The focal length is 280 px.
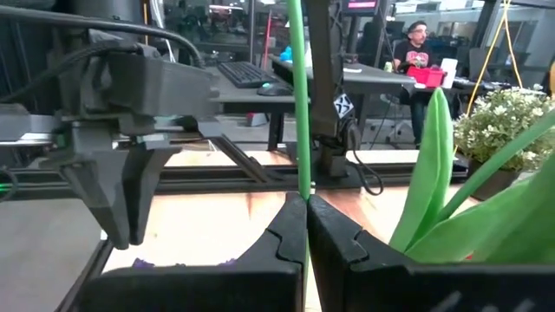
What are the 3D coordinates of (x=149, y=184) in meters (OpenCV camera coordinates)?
(-0.107, 0.023, 0.223)

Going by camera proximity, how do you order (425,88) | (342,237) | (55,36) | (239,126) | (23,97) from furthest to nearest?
(239,126), (425,88), (55,36), (23,97), (342,237)

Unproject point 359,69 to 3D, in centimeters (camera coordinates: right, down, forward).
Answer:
(32.1, -36.0, 117.5)

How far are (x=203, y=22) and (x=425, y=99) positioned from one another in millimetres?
2337

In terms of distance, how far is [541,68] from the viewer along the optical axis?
3.796 m

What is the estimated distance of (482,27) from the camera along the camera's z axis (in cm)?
343.1

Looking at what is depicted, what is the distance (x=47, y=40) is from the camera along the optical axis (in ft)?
0.611

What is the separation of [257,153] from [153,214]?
28.2cm

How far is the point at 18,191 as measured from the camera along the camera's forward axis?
43.7 cm

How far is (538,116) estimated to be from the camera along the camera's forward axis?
1.495 ft

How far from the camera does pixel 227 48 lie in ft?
9.578

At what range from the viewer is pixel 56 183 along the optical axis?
46.1 cm

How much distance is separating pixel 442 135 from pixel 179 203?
0.436 metres

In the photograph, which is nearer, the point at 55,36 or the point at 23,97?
the point at 23,97

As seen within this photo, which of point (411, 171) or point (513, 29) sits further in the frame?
point (513, 29)

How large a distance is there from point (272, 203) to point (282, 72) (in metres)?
0.825

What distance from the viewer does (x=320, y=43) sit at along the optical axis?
0.435 m

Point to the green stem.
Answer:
(301, 177)
